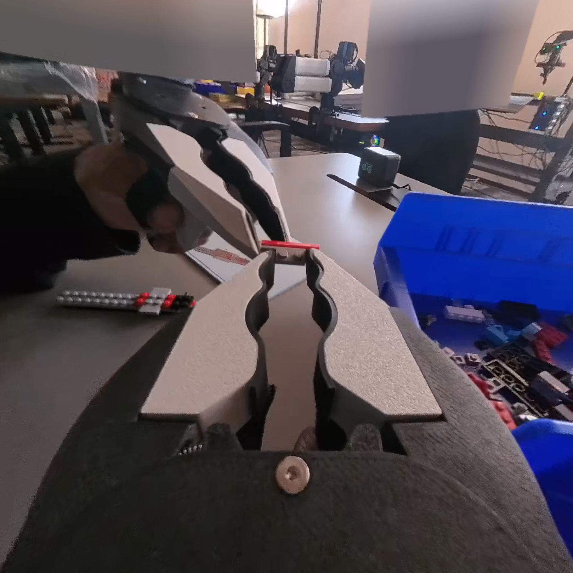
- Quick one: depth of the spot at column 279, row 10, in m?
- From the lens, the spot at column 279, row 10 is about 4.474 m away.
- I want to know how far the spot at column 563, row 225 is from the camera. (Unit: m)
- Along the camera's viewing axis, the spot at column 563, row 225 is 0.242 m out.
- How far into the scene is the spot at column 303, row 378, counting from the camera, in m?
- The spot at column 303, row 378 is at a depth of 0.215 m.
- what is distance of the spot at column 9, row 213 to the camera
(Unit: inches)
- The distance between the lens and the spot at column 9, row 213 is 8.7 in.
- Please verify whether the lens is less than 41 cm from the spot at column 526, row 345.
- Yes.
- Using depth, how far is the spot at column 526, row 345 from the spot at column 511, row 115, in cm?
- The straight-line distance between the spot at column 526, row 345 and the spot at column 511, row 115 is 329.2 cm.
